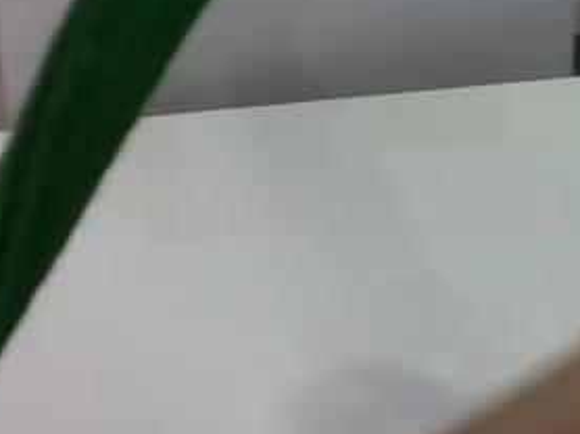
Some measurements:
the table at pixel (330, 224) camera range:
0.600 meters
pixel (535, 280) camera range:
0.545 meters
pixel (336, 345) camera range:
0.512 meters
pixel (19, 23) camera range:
0.699 meters
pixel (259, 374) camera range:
0.498 meters
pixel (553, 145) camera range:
0.666 meters
